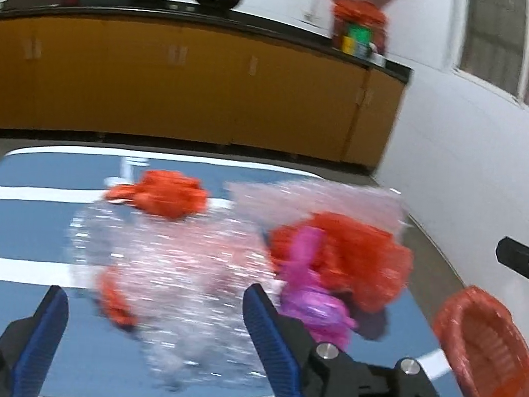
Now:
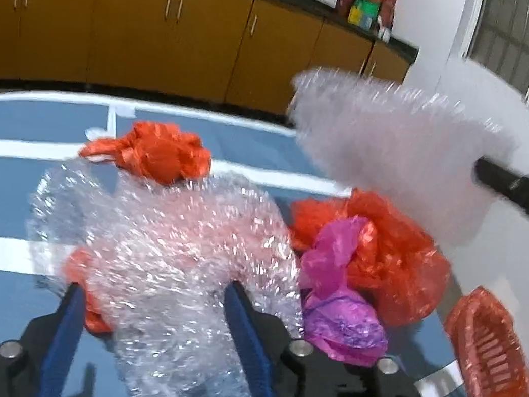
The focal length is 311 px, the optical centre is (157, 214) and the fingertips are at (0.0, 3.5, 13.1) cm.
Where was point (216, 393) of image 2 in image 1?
[215, 365]
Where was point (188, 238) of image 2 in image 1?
[188, 254]
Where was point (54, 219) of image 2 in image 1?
[87, 246]
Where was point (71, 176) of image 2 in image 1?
[98, 214]
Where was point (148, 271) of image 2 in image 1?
[160, 277]
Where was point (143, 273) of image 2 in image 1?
[156, 278]
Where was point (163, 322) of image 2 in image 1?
[172, 312]
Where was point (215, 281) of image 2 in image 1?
[209, 282]
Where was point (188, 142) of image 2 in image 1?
[189, 185]
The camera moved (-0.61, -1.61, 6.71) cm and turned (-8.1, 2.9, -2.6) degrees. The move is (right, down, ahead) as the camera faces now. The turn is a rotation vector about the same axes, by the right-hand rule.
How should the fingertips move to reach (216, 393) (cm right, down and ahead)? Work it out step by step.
Same point in image 1: (215, 365)
Lens distortion: too large to triangulate
Depth ≈ 13.8 cm
Right of the camera ≈ 3.0 cm
Down from the camera ≈ 9.2 cm
Offset = (right, down, depth) − fingertips = (3.0, 9.2, 13.8) − (0.0, 3.5, 13.1) = (3.0, 5.7, 0.7) cm
Between the fingers? no
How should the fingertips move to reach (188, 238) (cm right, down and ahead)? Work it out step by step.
Same point in image 1: (188, 254)
Lens distortion: small
With the camera's turn undone = (188, 254) rotated by (8.1, -2.9, 2.6) degrees = (171, 211)
Disparity in y = 211 − 238 = -27 px
Pixels from centre = 211 − 214 = -3 px
Depth = (focal length × move down − pixels from centre × move ahead) ÷ disparity = (311 × (-1.61) − (-3) × 6.71) ÷ (-27) = (-500.71 − (-20.13)) ÷ (-27) = -480.58 ÷ (-27) = 17.8 cm
Right of the camera = (x − centre x) × depth ÷ focal length = (188 − 157) × 17.8 ÷ 311 = 1.8 cm
Down from the camera = (y − centre y) × depth ÷ focal length = (238 − 214) × 17.8 ÷ 311 = 1.4 cm
Offset = (right, down, depth) − fingertips = (1.8, 1.4, 17.8) − (0.0, 3.5, 13.1) = (1.8, -2.1, 4.7) cm
Between the fingers? no
